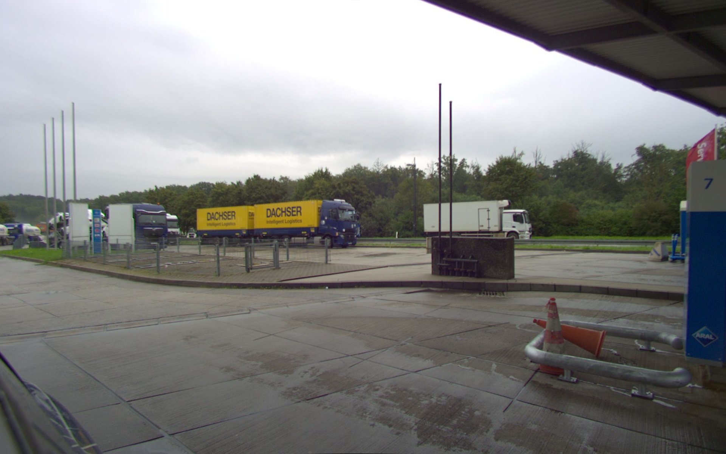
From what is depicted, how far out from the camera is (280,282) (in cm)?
981

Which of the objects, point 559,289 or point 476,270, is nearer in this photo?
point 559,289

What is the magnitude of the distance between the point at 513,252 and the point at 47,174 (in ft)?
116

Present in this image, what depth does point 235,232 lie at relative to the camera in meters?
37.2

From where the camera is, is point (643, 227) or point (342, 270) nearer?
point (342, 270)

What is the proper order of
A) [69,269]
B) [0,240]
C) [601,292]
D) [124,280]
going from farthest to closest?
[0,240], [69,269], [124,280], [601,292]

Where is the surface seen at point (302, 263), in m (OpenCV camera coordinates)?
(-2.12, 1.41, 14.52)

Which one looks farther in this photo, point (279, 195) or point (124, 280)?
point (279, 195)

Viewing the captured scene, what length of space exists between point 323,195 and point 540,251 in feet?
111

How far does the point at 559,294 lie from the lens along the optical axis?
26.5 feet

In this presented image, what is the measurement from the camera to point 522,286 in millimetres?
8910

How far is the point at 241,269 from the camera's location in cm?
1285

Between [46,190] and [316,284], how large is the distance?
103 feet

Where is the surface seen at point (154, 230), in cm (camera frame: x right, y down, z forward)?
(-1599, 39, 2965)

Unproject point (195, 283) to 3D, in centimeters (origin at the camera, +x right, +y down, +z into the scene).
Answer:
(-441, 154, 1030)

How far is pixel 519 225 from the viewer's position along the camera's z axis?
34.6 m

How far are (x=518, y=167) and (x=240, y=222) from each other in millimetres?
30921

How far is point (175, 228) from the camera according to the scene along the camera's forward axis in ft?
152

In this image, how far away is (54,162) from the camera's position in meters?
28.3

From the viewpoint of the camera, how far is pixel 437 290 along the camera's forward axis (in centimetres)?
929

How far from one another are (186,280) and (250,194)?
51105 mm

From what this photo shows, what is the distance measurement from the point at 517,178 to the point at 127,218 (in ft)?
125

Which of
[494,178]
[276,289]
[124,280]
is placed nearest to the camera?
[276,289]
